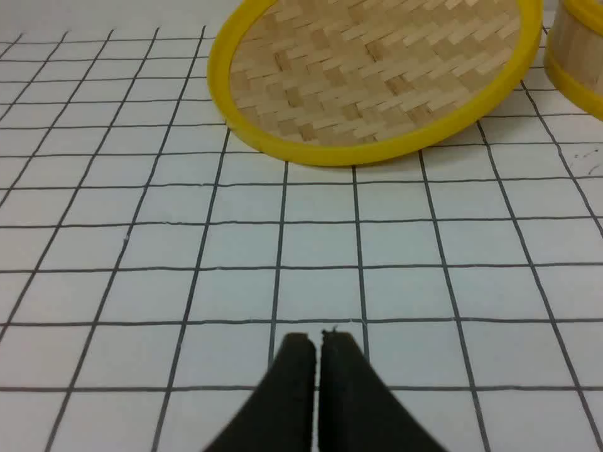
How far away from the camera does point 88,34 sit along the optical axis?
0.573 m

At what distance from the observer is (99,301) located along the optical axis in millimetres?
308

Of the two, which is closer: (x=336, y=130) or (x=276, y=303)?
(x=276, y=303)

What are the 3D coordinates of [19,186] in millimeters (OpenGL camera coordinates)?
(-191, 27, -388)

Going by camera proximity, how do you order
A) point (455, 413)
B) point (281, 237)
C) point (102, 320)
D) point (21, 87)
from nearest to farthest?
point (455, 413) → point (102, 320) → point (281, 237) → point (21, 87)

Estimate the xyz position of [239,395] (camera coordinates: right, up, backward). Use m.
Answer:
(-0.029, -0.078, -0.262)

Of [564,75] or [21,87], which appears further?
[21,87]

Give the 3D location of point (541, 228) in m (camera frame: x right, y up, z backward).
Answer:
(0.143, -0.001, -0.338)

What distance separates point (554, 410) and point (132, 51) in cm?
46.7

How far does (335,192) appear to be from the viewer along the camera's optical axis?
372 mm

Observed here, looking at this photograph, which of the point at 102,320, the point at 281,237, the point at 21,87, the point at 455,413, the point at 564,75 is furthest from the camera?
the point at 21,87

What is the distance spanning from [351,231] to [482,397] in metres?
0.125

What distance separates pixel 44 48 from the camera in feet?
1.805

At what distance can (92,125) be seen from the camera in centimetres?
44.4

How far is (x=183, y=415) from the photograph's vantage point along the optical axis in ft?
0.836

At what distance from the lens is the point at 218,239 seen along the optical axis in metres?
0.342

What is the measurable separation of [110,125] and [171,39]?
0.158m

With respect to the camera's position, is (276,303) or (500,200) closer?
(276,303)

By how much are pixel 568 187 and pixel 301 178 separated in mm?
173

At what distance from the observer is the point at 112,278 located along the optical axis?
0.320 metres

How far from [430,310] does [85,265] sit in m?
0.196

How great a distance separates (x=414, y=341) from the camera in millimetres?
280

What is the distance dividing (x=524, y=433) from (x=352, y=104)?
26.7cm
